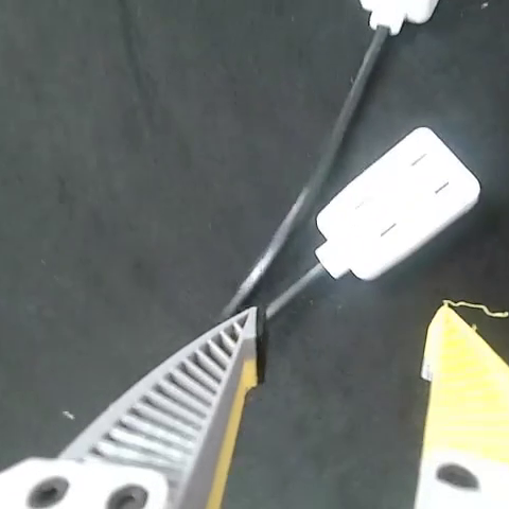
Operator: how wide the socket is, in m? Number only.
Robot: 0.032
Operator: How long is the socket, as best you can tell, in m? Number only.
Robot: 0.058
